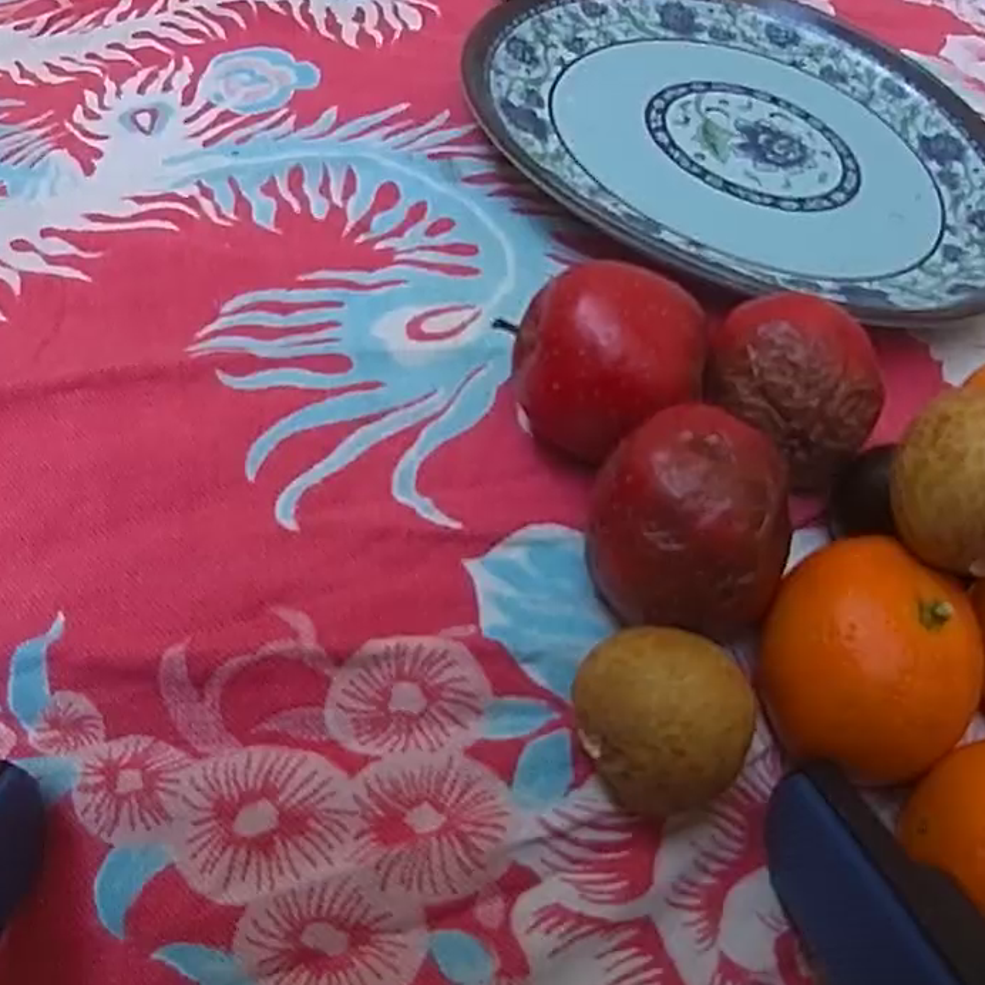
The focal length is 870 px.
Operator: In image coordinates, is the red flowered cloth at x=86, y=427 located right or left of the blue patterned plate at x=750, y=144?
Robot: Left.
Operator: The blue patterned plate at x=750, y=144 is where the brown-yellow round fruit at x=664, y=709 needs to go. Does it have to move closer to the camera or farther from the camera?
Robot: Farther.
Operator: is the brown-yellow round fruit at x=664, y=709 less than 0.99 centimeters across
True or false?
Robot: False.
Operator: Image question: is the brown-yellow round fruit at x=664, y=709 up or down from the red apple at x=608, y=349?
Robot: Down.
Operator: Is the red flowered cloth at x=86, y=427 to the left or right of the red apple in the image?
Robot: Left.
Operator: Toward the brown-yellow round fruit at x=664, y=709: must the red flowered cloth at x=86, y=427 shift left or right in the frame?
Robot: Right.
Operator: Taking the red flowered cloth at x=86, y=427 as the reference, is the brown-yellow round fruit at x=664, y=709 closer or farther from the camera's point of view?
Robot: Closer.
